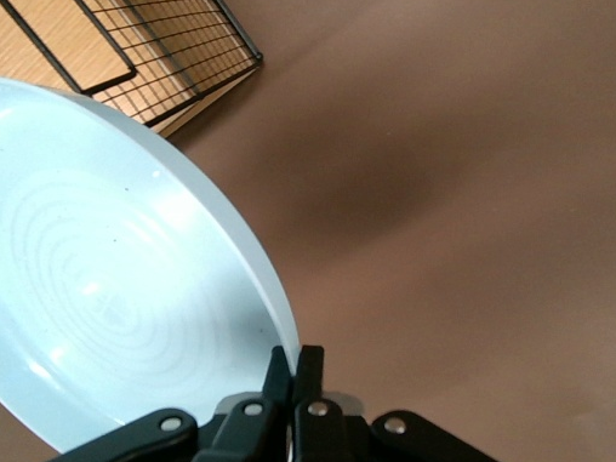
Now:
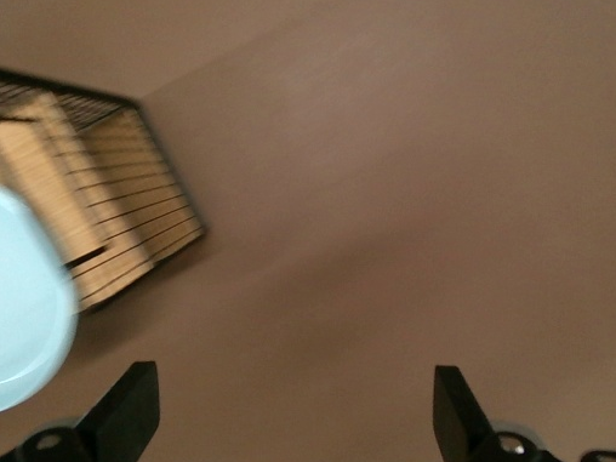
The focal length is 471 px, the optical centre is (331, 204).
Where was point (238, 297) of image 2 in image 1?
[306, 128]
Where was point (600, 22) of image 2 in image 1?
out of view
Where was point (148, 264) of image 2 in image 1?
[190, 92]
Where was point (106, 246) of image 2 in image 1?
[137, 72]
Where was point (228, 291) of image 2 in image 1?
[295, 123]
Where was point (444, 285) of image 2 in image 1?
[535, 94]
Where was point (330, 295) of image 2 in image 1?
[403, 117]
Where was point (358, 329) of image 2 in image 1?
[436, 151]
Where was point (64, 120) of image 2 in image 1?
out of view
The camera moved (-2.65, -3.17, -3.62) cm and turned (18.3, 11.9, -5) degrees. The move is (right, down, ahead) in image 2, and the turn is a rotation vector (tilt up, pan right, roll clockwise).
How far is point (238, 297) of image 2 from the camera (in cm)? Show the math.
Same point in image 1: (306, 128)
Lens distortion: small
Without the rotation = (306, 128) rotated by (-18.3, -11.9, 5) degrees = (205, 274)
Shift in x = 205 − 238 = -33 px
Pixels from centre = 205 − 331 = -126 px
Depth = (focal length × move right − pixels from centre × move ahead) ÷ shift = (471 × (-2.65) − (-126) × (-3.62)) ÷ (-33) = (-1248.15 − 456.12) ÷ (-33) = -1704.27 ÷ (-33) = 51.6 cm
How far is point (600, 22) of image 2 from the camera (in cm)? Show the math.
Same point in image 1: out of view, so can't triangulate
Estimated depth ≈ 47.7 cm
